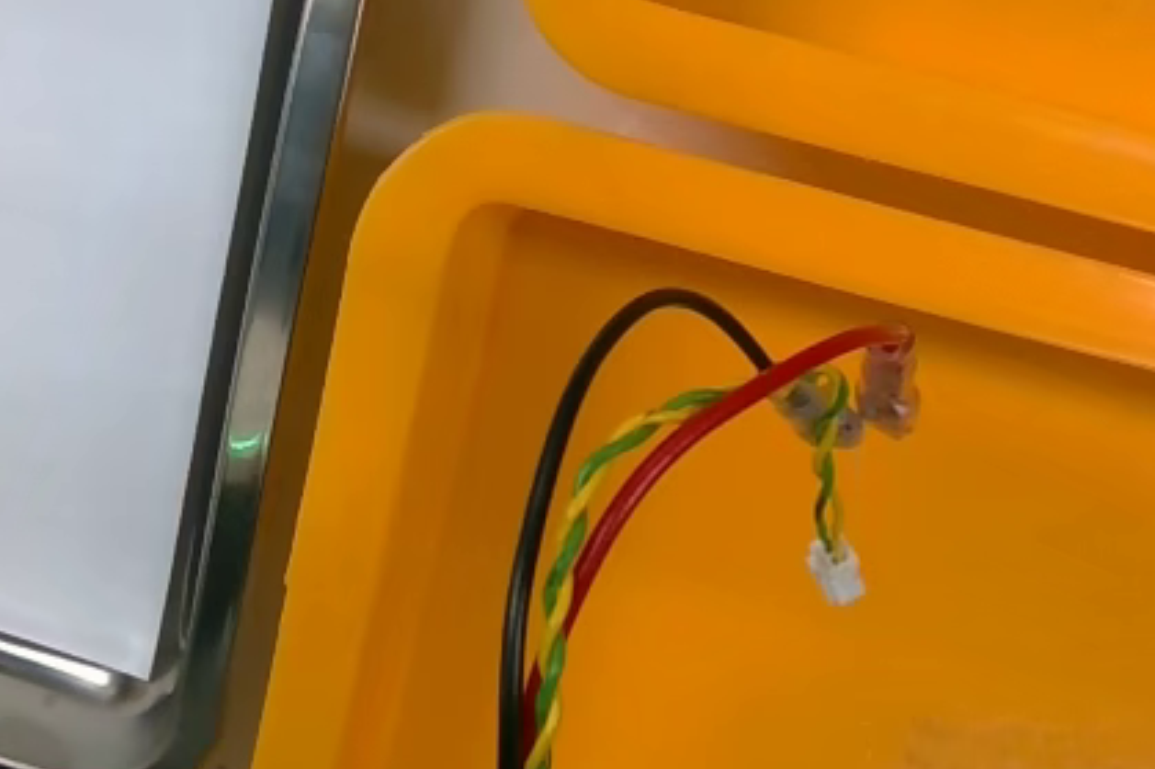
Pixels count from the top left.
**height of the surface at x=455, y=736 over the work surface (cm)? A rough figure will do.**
0

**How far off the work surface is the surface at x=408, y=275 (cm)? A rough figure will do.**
7

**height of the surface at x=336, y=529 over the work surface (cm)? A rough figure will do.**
7

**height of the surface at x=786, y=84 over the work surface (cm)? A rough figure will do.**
7

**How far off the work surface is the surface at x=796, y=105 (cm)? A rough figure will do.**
7

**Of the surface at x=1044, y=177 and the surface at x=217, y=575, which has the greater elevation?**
surface at x=1044, y=177

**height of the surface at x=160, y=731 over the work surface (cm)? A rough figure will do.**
3

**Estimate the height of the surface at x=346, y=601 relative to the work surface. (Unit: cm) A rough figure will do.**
7

